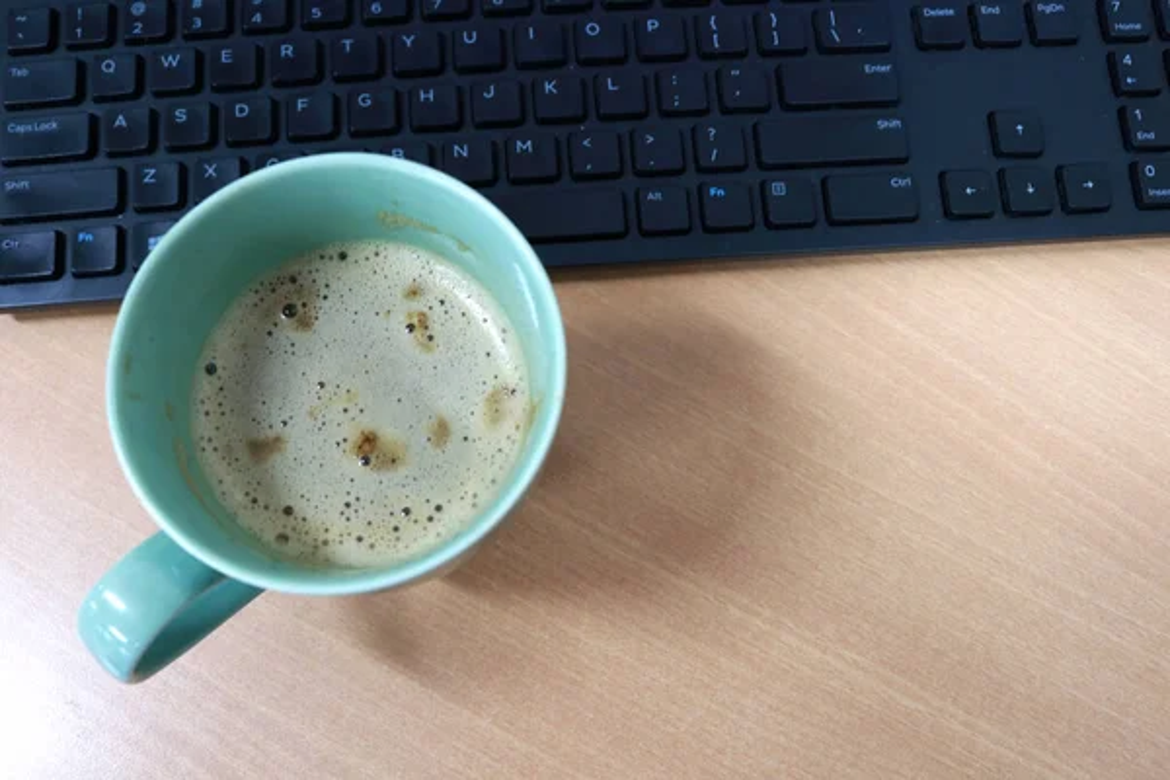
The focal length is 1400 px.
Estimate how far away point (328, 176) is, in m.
0.341
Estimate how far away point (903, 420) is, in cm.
39.5
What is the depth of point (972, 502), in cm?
38.9
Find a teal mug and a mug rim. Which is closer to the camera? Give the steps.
Teal mug: pixel (168, 365), depth ≈ 34.4 cm
Mug rim: pixel (480, 519), depth ≈ 31.1 cm
Depths: 31.1 < 34.4
Closer to the camera: mug rim
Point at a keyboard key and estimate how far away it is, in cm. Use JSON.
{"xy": [831, 141], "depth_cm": 40.0}
